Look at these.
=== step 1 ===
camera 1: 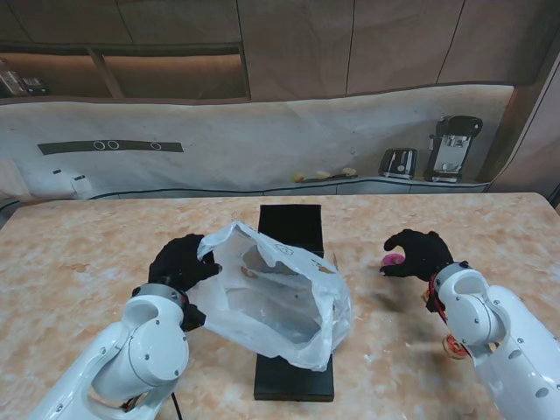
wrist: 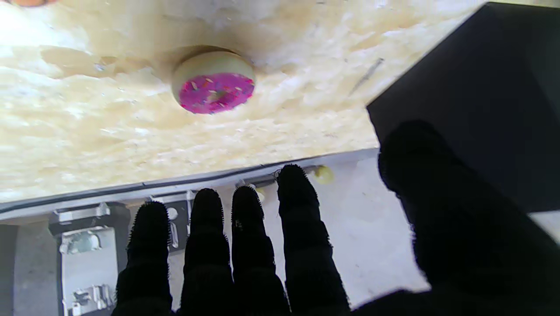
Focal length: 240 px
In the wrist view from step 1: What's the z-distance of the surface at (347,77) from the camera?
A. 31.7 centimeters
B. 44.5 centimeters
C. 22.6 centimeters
C
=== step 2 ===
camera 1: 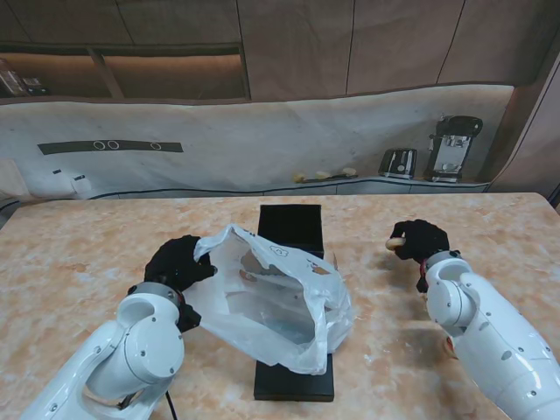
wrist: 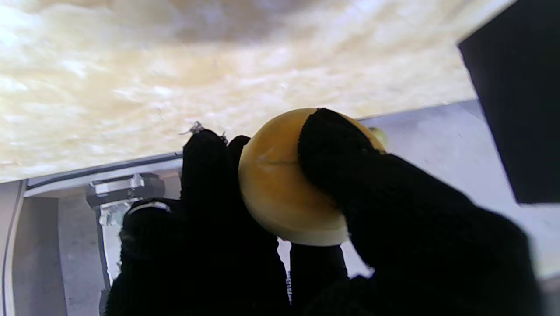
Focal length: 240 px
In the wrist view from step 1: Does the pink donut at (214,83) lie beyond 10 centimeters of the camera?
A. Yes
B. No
A
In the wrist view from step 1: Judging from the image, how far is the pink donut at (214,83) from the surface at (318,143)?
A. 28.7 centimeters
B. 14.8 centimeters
A
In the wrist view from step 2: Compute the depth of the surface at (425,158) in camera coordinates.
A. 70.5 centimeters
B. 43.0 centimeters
B
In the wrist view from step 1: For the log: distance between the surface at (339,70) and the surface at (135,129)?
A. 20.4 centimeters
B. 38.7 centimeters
A
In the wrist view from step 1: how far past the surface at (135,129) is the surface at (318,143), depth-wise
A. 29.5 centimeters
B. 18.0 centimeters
B
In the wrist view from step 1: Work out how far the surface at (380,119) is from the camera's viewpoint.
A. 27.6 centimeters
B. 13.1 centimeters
A
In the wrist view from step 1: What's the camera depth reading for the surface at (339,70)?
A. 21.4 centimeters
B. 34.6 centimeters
A
